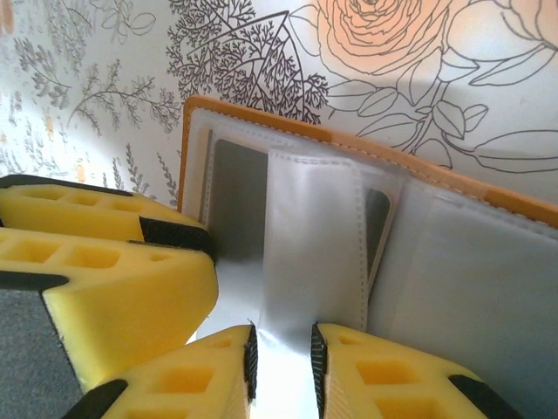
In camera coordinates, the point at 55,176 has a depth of 25.5 centimeters.
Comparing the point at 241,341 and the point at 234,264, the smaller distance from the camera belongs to the point at 241,341.
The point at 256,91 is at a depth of 11.0 centimeters.
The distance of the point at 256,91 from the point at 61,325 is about 8.3 centimeters.
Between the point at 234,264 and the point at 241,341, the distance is 3.2 centimeters.
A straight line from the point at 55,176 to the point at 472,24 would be 28.1 centimeters long.
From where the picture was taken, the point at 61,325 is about 6.0 centimeters away.
